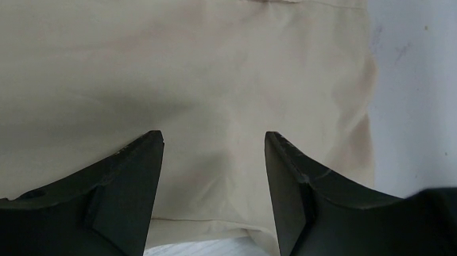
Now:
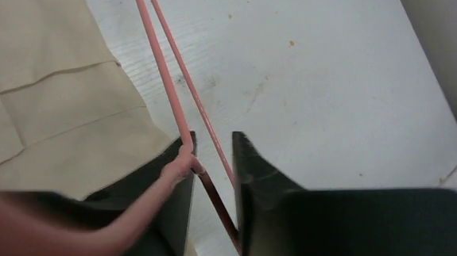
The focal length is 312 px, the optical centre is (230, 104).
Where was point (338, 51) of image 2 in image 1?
[448, 51]
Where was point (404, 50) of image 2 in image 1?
out of view
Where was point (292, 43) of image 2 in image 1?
[426, 28]
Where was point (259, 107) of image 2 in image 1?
[401, 64]
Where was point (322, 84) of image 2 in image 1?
[436, 70]
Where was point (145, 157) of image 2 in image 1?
[359, 53]
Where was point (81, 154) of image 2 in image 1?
[327, 27]
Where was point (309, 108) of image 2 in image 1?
[427, 84]
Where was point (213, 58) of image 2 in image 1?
[383, 10]
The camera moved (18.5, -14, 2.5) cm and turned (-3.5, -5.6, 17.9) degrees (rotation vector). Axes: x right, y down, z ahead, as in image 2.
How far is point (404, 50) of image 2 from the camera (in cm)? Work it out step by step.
Same point in image 1: out of view, so can't triangulate
Depth ≈ 44.7 cm
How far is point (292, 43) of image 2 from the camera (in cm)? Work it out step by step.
Same point in image 1: (426, 28)
Lens distortion: small
Corrected for the turn = (426, 28) rotated by (3.5, 5.6, -17.9) degrees = (436, -65)
Shift in x = 436 − 292 = 144 px
Pixels from centre = 436 − 230 = 206 px
Depth = (focal length × move right − pixels from centre × move ahead) / shift = (312 × 18.5 − 206 × 2.5) / 144 = (5772 − 515) / 144 = 5257 / 144 = 36.5 cm
